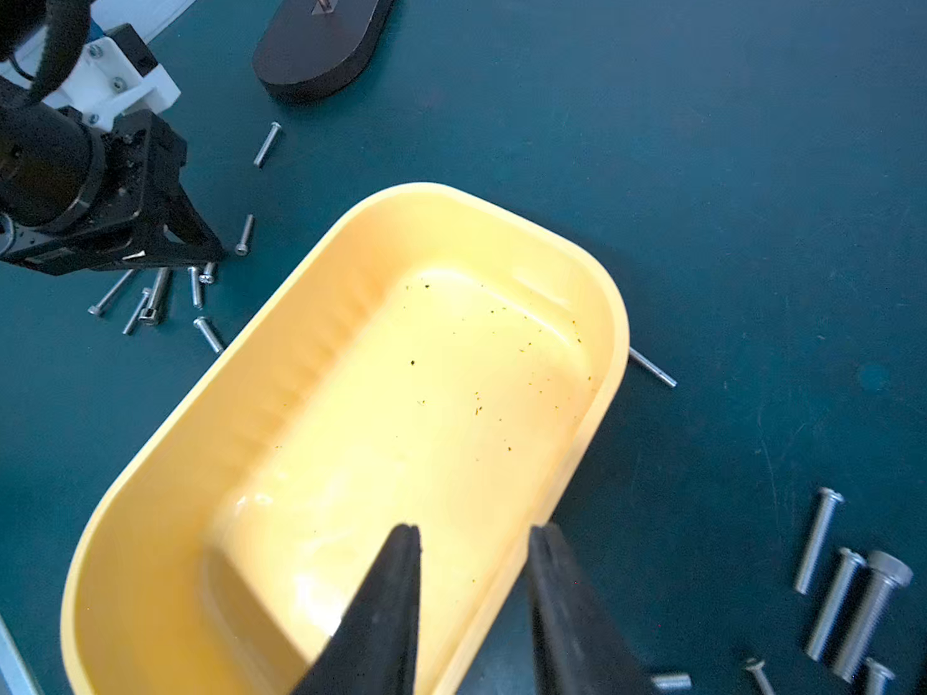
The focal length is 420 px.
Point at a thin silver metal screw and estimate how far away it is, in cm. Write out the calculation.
Position in the image: (852, 561)
Edge pixels: (806, 653), (853, 552)
Size in pixels = sqrt((853 - 806)^2 + (653 - 552)^2) = 111 px
Real size: about 4.4 cm
Distance from the camera = focal length * real size / size in pixels = 420 * 4.4 / 111 = 16.6 cm
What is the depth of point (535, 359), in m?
0.246
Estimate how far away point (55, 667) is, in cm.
22.4
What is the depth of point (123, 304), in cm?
33.3
